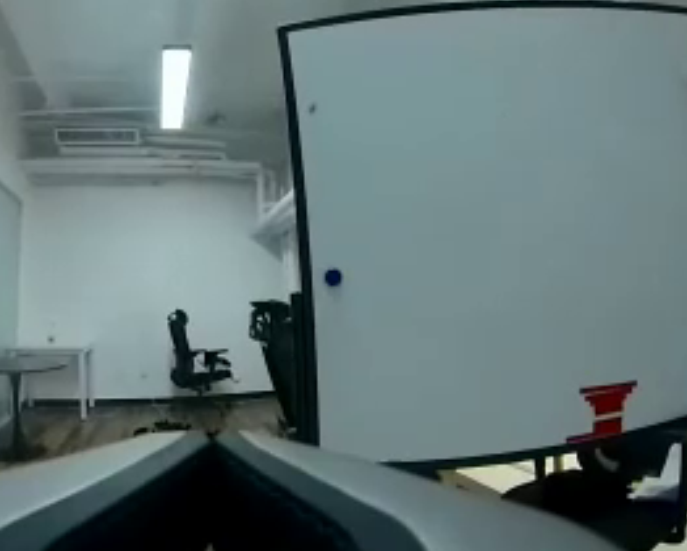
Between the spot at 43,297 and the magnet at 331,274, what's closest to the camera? the magnet at 331,274
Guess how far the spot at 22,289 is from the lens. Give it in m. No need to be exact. ~3.2 m
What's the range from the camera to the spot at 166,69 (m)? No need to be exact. ~2.3 m
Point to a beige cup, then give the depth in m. not visible
